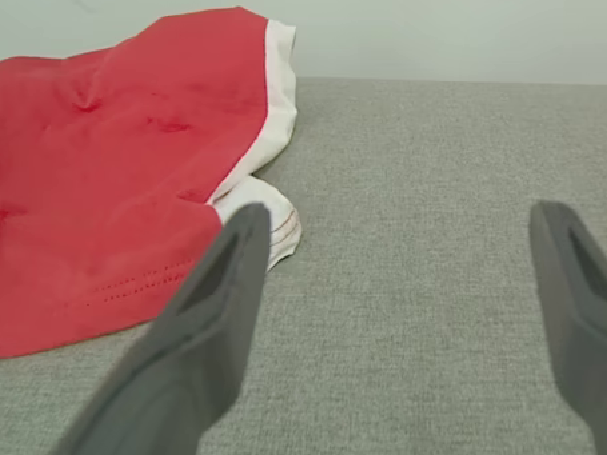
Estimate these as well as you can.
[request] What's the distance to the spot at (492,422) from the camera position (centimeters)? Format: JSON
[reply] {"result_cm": 21.3}
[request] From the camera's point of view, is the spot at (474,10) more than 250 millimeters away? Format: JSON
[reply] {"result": true}
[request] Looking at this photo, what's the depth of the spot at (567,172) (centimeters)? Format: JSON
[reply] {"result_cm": 32.3}
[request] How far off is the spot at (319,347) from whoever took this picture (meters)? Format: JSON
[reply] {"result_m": 0.244}
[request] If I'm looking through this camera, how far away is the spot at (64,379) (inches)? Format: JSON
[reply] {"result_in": 9.8}
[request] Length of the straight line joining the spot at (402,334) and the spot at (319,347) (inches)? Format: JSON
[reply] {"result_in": 1.2}
